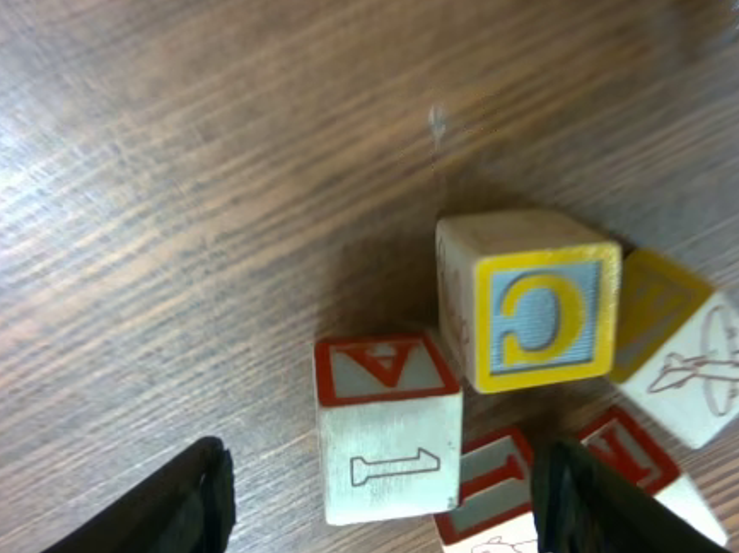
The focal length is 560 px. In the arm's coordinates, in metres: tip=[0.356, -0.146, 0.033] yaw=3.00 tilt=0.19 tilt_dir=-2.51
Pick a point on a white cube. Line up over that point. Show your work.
White cube: pixel (388, 395)
Where the gripper would land: (378, 416)
Error right in the picture ≈ 0.002 m
Error up in the picture ≈ 0.003 m
Picture right, in the arm's axes = (cos(yaw), sin(yaw)) = (cos(3.00), sin(3.00)) = (-0.990, 0.141)
Picture up, in the arm's axes = (-sin(yaw), cos(yaw)) = (-0.141, -0.990)
Move = error right * picture right + error up * picture up = 0.002 * (-0.990, 0.141) + 0.003 * (-0.141, -0.990) = (-0.002, -0.003) m
New position = tip + move = (0.356, -0.146) + (-0.002, -0.003) = (0.354, -0.149) m
Distance to move = sqrt((-0.002)^2 + (-0.003)^2) = 0.004 m
Already lined up (within 0.02 m)? 0.004 < 0.02, so yes
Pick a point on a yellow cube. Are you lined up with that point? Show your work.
Yellow cube: pixel (529, 267)
Where the gripper would land: (378, 416)
Error right in the picture ≈ 0.028 m
Error up in the picture ≈ 0.030 m
Picture right, in the arm's axes = (cos(yaw), sin(yaw)) = (cos(3.00), sin(3.00)) = (-0.990, 0.141)
Picture up, in the arm's axes = (-sin(yaw), cos(yaw)) = (-0.141, -0.990)
Move = error right * picture right + error up * picture up = 0.028 * (-0.990, 0.141) + 0.030 * (-0.141, -0.990) = (-0.032, -0.026) m
New position = tip + move = (0.356, -0.146) + (-0.032, -0.026) = (0.324, -0.172) m
Distance to move = sqrt((-0.032)^2 + (-0.026)^2) = 0.041 m
Lined up (within 0.02 m)? 0.041 >= 0.02, so no
